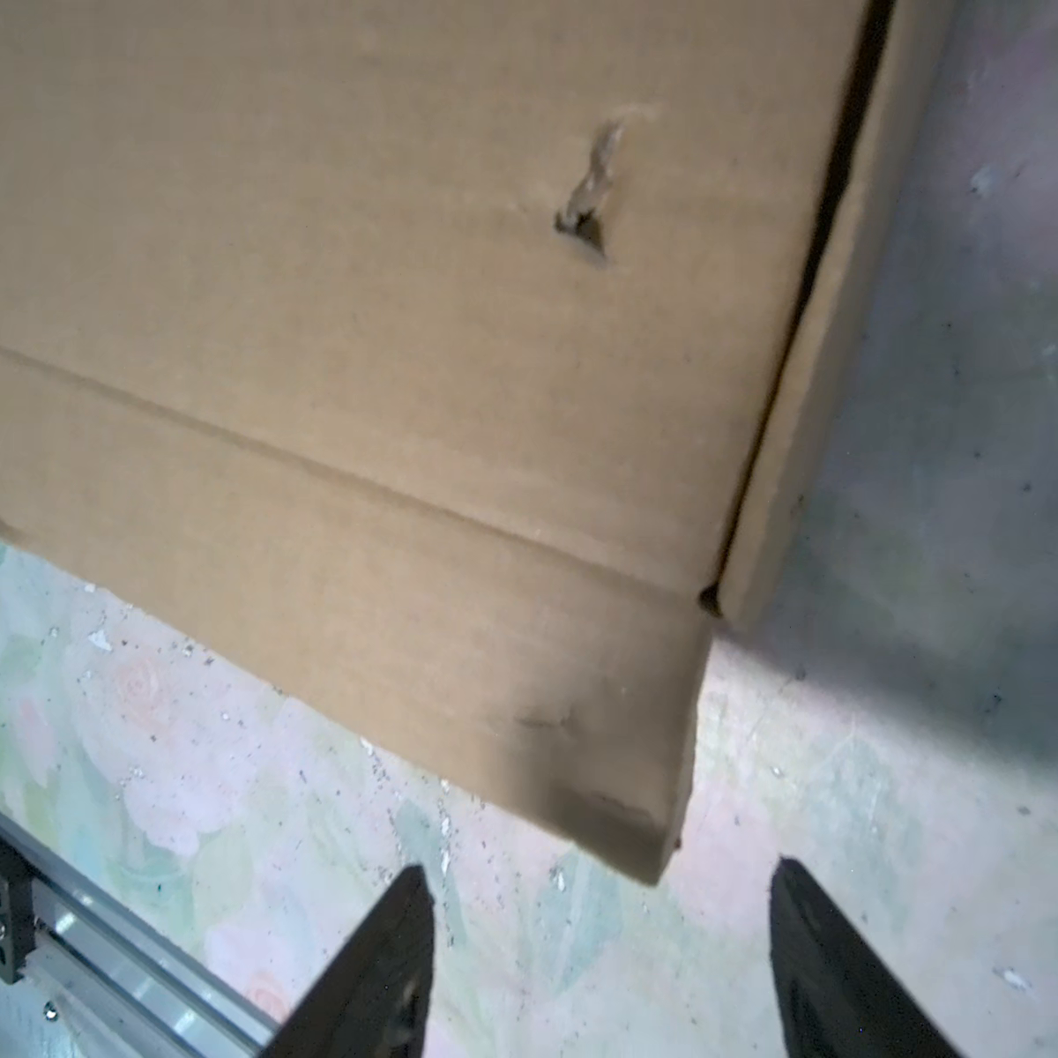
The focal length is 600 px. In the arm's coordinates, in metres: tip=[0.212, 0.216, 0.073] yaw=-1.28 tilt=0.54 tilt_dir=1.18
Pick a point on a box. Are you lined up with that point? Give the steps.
Box: pixel (327, 322)
Spot straight below the gripper: (619, 844)
Gap right in the picture ≈ -0.047 m
Gap up in the picture ≈ 0.085 m
Picture right, in the arm's axes = (cos(yaw), sin(yaw)) = (cos(-1.28), sin(-1.28)) = (0.287, -0.958)
Picture up, in the arm's axes = (-sin(yaw), cos(yaw)) = (0.958, 0.287)
Move = gap right × picture right + gap up × picture up = -0.047 × (0.287, -0.958) + 0.085 × (0.958, 0.287) = (0.068, 0.069) m
New position = tip + move = (0.212, 0.216) + (0.068, 0.069) = (0.280, 0.285) m
Distance to move = √(0.068² + 0.069²) = 0.097 m
Lined up (within 0.02 m)? 0.097 ≥ 0.02, so no
